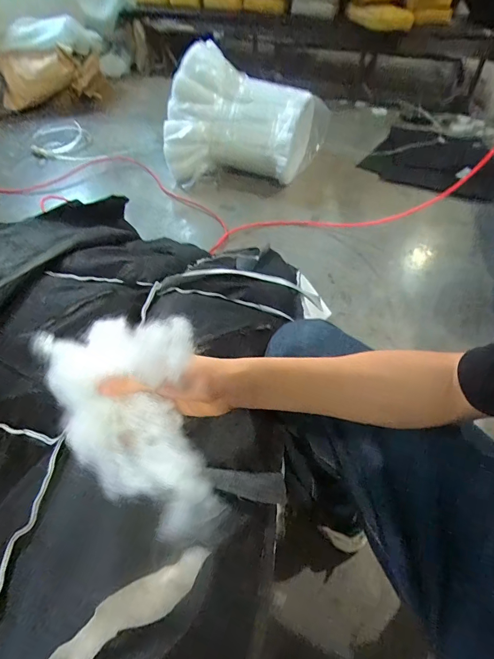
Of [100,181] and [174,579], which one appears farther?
[100,181]

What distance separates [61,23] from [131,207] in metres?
1.300

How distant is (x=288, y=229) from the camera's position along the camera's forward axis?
4.528 ft

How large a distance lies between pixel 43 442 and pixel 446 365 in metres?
0.442

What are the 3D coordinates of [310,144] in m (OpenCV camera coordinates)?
(0.298, -0.864, 1.678)

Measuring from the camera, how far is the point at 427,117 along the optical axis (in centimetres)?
196.9

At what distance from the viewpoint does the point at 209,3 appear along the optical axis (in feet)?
6.998

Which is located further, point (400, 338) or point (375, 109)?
point (375, 109)

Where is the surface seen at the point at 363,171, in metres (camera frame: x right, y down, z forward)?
(0.547, -0.740, 1.685)

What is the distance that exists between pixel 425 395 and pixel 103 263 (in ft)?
1.809

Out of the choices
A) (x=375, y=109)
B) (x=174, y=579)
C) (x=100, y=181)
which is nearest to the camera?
(x=174, y=579)

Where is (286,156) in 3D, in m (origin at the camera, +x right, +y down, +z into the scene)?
(0.161, -0.709, 1.473)

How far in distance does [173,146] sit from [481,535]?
62.71 inches

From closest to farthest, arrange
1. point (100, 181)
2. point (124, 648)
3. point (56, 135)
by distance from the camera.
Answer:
point (124, 648)
point (100, 181)
point (56, 135)

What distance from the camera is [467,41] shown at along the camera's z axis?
184.2cm

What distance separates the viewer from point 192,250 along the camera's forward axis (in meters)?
0.989

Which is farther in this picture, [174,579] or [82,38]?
[82,38]

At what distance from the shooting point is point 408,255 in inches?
52.37

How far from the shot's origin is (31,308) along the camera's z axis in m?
0.526

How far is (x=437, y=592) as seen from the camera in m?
0.340

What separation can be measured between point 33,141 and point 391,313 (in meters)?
1.820

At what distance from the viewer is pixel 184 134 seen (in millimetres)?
1462

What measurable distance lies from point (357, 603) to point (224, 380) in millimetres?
598
